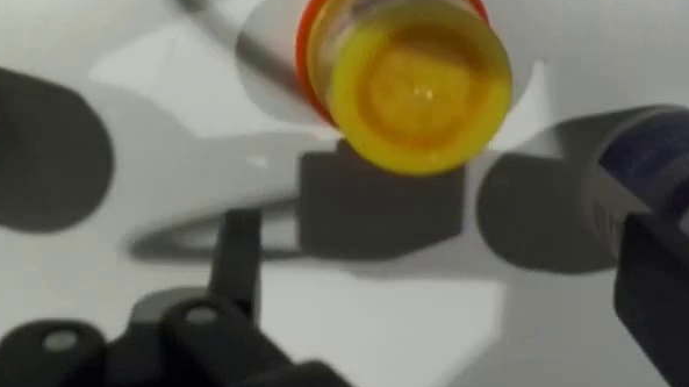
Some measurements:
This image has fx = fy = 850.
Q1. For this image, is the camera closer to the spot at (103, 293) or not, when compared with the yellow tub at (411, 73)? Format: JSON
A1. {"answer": false}

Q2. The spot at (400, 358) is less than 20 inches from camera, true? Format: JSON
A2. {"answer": true}

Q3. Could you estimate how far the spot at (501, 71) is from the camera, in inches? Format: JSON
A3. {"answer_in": 7.1}

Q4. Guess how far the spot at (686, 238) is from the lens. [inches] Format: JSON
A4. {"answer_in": 6.0}

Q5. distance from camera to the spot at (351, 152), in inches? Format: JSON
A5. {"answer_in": 9.6}

